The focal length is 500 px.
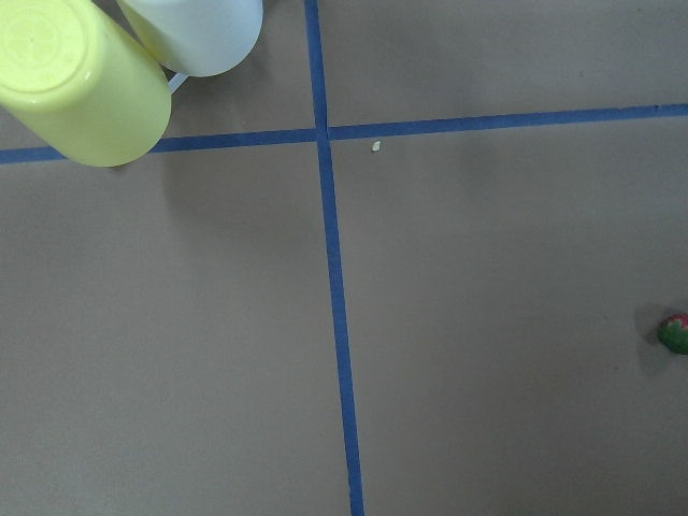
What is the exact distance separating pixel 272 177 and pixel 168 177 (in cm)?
7.4

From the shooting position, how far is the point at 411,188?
0.375 metres

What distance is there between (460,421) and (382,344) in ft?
0.278

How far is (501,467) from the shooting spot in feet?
1.254

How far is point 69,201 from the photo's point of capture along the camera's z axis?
1.157ft

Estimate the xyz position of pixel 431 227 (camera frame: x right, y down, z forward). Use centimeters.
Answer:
(6.6, -2.5, 37.7)

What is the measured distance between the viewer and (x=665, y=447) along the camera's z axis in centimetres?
39.4

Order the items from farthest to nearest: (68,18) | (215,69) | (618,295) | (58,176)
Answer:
(618,295)
(58,176)
(215,69)
(68,18)

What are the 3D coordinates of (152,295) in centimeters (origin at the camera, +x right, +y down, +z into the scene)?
(-13.8, 2.4, 35.8)

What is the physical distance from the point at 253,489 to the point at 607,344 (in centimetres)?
29.1

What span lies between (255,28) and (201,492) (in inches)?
12.34

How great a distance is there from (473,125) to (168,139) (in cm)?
22.6

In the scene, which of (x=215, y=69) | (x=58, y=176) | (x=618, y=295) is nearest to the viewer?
(x=215, y=69)

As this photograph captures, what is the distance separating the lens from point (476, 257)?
380 millimetres

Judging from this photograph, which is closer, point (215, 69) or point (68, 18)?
point (68, 18)

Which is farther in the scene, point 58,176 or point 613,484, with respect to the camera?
point 613,484

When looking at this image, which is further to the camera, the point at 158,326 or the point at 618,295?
the point at 618,295

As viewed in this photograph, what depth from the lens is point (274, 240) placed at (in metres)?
0.366

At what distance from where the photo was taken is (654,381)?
15.46 inches

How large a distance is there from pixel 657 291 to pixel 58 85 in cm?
42.0

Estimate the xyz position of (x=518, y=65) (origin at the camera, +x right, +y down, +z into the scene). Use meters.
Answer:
(0.133, -0.150, 0.382)

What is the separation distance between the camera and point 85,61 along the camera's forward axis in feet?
0.665

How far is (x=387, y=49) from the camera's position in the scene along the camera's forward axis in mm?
373
